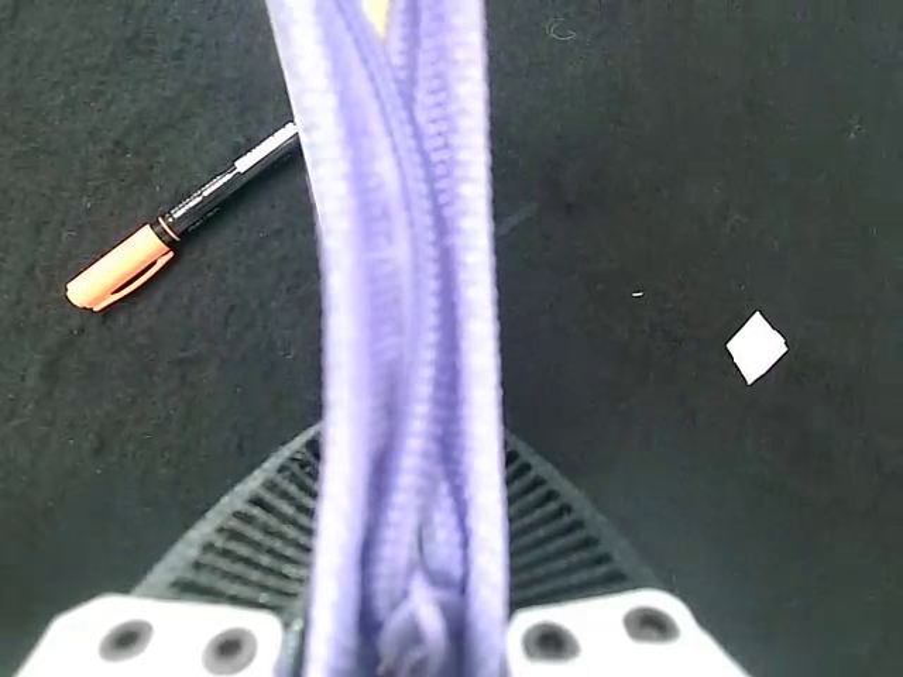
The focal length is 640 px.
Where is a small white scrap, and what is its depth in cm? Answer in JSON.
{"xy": [756, 346], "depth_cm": 26.6}
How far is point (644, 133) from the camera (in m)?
0.262
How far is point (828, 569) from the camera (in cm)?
26.8
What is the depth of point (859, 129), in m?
0.269
